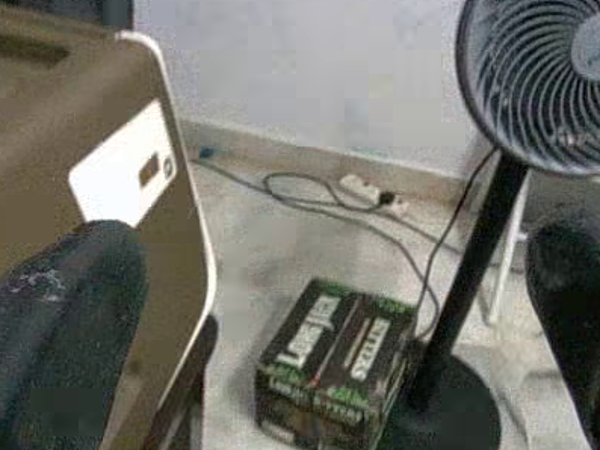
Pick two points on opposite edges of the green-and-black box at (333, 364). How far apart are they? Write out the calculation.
Actual span ≈ 25.5 cm
Edge pixels: (300, 445), (363, 293)
Apparent span = √((363 − 300)² + (445 − 293)²) = 165 px
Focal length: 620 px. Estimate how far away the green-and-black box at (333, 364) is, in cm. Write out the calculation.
Depth = focal length × actual span ÷ apparent span = 620 × 25.5 ÷ 165 = 95.8 cm
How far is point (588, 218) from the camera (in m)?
0.093
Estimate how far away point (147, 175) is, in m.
0.350
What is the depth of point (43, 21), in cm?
36.4
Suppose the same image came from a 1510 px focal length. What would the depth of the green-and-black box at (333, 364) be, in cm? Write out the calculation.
Depth = focal length × actual span ÷ apparent span = 1510 × 25.5 ÷ 165 = 233.4 cm
